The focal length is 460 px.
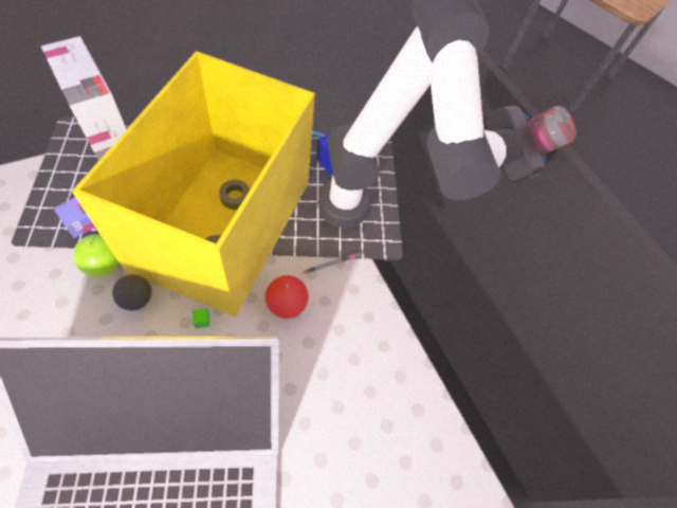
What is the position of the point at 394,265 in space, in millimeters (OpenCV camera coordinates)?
(192, 38, 1580)

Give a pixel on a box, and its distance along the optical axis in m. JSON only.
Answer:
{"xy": [86, 93], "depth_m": 0.683}

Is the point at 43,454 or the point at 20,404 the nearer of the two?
the point at 20,404

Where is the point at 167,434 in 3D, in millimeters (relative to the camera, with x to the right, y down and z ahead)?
(-223, 235, 595)

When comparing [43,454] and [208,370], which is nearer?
[208,370]

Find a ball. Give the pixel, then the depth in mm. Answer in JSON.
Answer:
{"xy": [131, 292], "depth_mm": 682}

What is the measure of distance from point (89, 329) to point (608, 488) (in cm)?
105.4

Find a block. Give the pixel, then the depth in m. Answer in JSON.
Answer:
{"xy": [201, 318], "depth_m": 0.706}

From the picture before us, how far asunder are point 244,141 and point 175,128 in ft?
0.47

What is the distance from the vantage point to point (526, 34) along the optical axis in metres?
2.34

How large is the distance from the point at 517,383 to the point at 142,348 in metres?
0.93

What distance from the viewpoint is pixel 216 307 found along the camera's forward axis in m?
0.73

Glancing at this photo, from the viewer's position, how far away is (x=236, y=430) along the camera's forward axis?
603mm

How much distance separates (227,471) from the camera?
2.018ft

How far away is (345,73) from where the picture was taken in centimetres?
205.6

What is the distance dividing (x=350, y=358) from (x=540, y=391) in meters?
0.58

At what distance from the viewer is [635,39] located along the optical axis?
2066 mm

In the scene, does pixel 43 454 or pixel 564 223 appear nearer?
pixel 43 454

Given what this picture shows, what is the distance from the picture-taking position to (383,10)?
2320 millimetres

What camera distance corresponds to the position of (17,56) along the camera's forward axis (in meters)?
1.90
